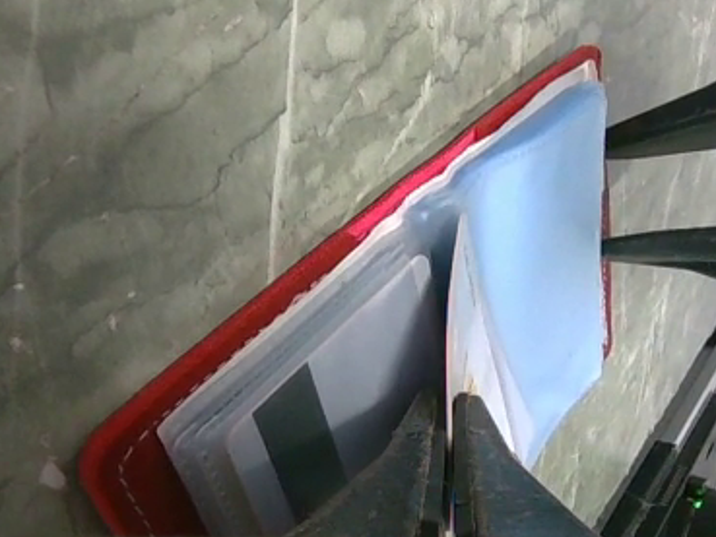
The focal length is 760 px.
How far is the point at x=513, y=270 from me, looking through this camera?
about 17.4 cm
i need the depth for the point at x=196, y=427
about 10.9 cm
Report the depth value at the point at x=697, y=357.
about 40.3 cm
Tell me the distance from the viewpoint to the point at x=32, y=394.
about 9.7 cm
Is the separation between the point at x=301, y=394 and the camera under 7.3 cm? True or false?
false
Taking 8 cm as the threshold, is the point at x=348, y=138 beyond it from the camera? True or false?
true
